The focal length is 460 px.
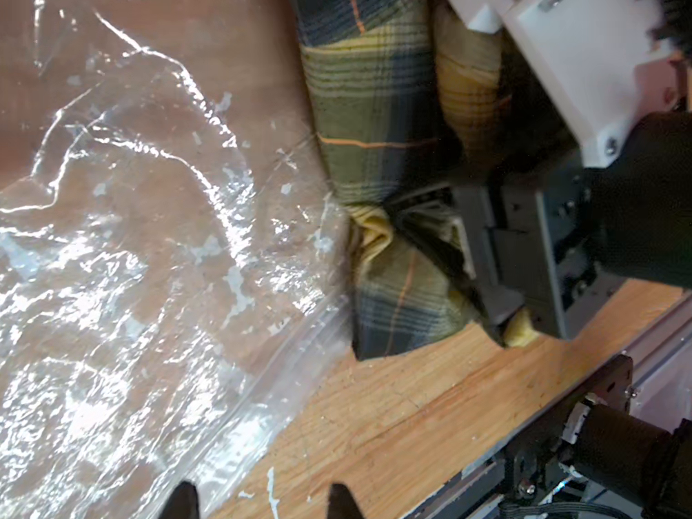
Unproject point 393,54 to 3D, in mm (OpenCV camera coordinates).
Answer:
(18, -82, 203)

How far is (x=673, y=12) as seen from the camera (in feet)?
0.531

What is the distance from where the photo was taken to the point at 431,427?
13.46 inches

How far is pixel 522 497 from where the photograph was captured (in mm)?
430

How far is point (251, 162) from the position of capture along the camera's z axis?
211 mm

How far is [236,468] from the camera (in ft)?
0.775

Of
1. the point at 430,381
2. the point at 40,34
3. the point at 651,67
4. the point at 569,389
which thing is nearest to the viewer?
the point at 40,34

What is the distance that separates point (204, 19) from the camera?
184 mm

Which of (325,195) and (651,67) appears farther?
(325,195)

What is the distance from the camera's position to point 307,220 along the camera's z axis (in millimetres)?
239

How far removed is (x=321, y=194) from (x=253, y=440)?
126 millimetres

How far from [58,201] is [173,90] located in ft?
0.206

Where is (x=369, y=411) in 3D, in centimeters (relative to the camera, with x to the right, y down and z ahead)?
(1.1, 8.8, 29.7)

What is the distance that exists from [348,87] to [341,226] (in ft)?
0.237

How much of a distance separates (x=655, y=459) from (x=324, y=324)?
0.319m

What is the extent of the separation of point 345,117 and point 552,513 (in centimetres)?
41.6

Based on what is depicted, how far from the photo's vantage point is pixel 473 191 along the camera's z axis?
0.192 meters

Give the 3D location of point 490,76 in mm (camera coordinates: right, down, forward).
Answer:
(54, -67, 195)

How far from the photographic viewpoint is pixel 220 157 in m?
0.200

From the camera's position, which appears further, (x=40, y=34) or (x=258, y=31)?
(x=258, y=31)

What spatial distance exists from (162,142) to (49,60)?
50 millimetres

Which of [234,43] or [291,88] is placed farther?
[291,88]

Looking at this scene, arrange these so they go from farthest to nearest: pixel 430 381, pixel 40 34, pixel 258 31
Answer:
pixel 430 381, pixel 258 31, pixel 40 34
